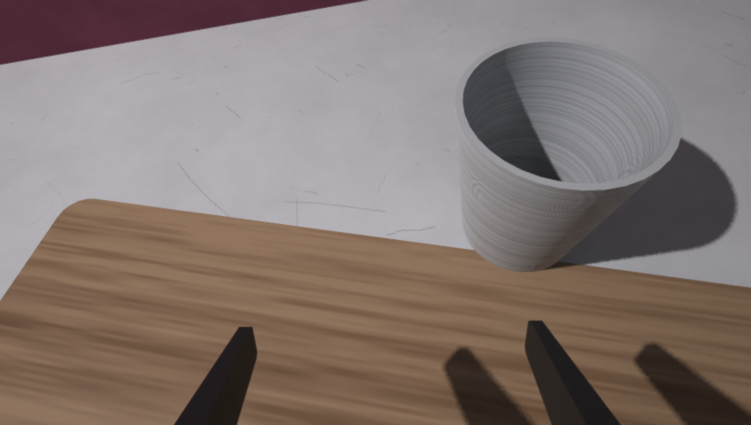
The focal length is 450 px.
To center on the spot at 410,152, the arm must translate right.
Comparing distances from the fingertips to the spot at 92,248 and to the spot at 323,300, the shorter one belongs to the spot at 323,300.
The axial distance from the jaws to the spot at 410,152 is 16.8cm.
